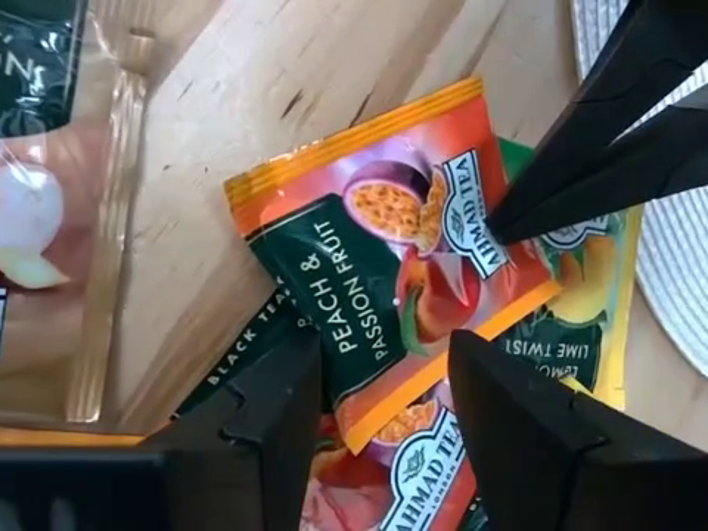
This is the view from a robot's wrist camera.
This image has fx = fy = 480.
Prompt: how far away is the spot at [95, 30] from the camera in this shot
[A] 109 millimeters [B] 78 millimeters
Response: [B] 78 millimeters

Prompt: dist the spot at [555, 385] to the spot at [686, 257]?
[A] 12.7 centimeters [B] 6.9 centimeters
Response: [A] 12.7 centimeters

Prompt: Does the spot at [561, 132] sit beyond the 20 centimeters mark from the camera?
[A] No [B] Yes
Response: [A] No

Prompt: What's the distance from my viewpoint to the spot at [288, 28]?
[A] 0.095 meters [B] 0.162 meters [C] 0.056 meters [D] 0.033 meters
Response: [A] 0.095 meters

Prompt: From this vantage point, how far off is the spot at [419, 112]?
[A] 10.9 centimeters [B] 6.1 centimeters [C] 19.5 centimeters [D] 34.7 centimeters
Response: [A] 10.9 centimeters

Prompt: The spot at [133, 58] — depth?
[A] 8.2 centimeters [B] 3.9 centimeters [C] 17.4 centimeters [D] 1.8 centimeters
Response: [A] 8.2 centimeters

